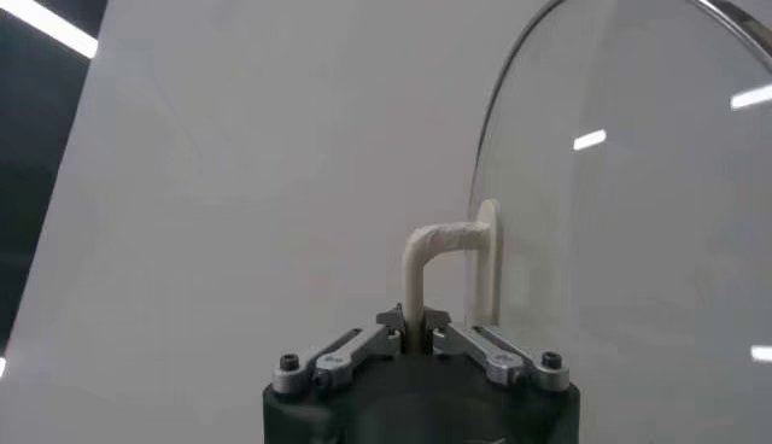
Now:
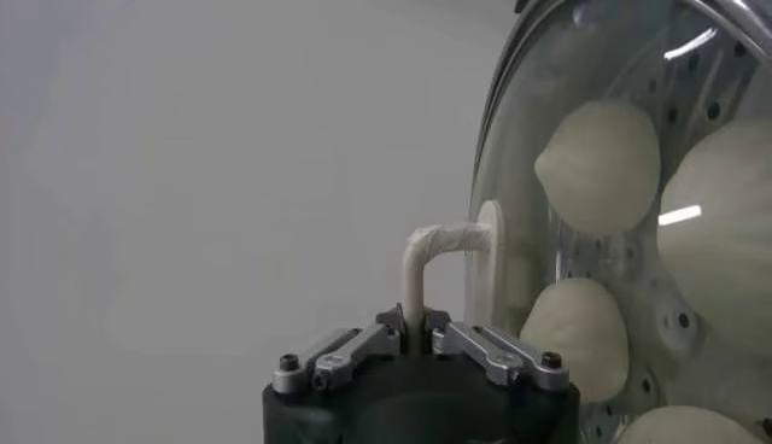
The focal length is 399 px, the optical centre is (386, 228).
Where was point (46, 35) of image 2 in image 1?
out of view
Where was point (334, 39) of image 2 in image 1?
out of view
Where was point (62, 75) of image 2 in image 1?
out of view
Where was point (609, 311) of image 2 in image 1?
moved
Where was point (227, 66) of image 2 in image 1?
out of view
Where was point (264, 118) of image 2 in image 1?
out of view
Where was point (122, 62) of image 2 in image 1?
out of view
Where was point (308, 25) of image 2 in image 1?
out of view
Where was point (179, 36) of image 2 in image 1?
out of view
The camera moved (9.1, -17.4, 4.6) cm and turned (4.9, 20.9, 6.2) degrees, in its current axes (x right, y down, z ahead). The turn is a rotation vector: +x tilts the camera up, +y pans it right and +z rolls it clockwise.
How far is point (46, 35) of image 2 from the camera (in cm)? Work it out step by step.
Same point in image 1: out of view, so can't triangulate
Depth ≈ 60.6 cm
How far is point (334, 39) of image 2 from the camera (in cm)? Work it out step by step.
Same point in image 1: out of view, so can't triangulate
Depth ≈ 68.7 cm
